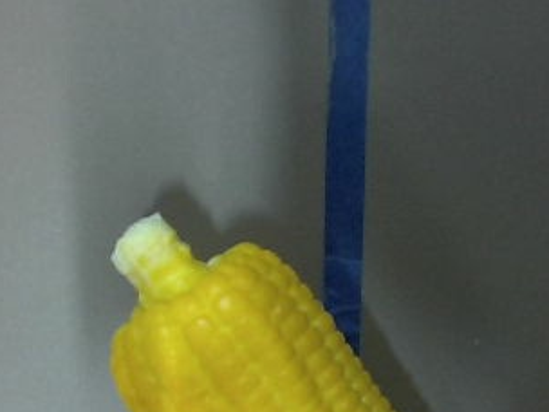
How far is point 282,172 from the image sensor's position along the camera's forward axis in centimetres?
21.7

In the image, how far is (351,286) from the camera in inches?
8.60

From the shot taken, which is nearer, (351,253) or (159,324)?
(159,324)

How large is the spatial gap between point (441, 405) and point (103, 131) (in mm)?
114

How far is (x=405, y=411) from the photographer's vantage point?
0.220m

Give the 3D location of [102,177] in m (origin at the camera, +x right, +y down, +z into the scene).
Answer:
(-0.045, -0.007, 0.221)

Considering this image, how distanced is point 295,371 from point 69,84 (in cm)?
9.7

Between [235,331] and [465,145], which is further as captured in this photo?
[465,145]

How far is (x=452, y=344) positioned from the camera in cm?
21.8

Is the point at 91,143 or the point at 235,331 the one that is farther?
the point at 91,143

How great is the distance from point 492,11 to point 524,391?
0.098 metres

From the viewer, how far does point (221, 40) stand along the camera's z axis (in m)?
0.215

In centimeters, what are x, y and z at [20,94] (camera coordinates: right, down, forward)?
(-6.6, -2.9, 22.0)

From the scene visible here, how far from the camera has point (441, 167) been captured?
214 mm

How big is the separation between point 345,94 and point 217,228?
0.048m

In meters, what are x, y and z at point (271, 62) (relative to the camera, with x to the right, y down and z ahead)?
(-0.001, -0.036, 0.215)

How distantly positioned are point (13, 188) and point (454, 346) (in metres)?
0.123

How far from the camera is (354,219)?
0.217 m

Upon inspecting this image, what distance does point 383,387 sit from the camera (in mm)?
220

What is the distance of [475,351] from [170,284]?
0.282 feet

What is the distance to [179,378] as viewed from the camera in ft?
0.577
